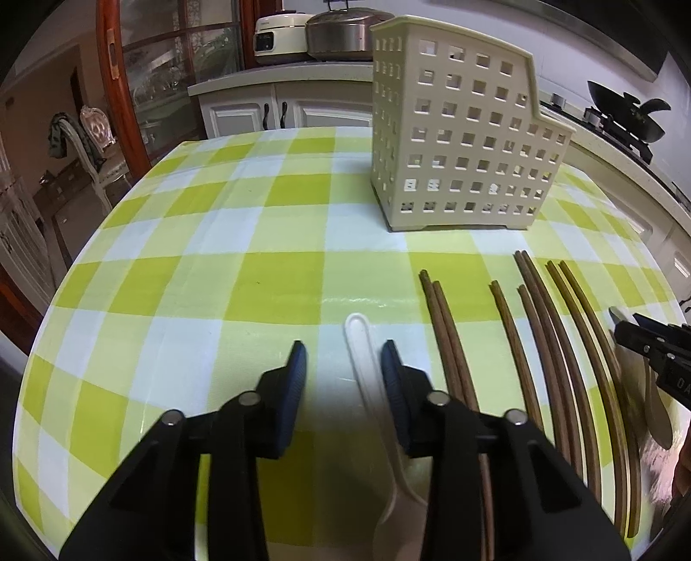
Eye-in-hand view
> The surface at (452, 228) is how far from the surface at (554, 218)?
Roughly 15.2 cm.
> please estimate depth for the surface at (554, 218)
Roughly 22.2 cm.
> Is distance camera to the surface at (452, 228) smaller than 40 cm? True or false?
True.
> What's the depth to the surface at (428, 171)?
Roughly 15.4 cm.
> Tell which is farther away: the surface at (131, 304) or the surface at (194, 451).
The surface at (131, 304).
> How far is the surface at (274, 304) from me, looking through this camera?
Roughly 15.2 cm.
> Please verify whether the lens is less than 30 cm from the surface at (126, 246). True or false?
True.
